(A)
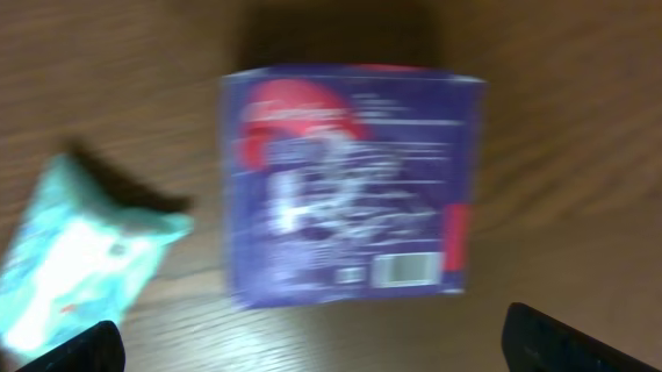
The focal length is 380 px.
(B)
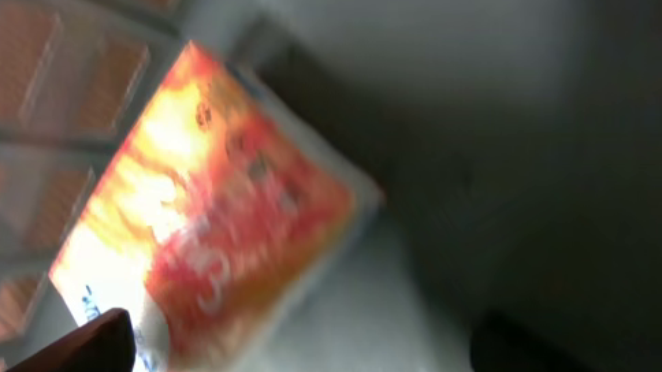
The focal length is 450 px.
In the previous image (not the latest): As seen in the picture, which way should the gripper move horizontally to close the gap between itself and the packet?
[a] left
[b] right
a
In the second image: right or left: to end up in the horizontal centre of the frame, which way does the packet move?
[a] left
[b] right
b
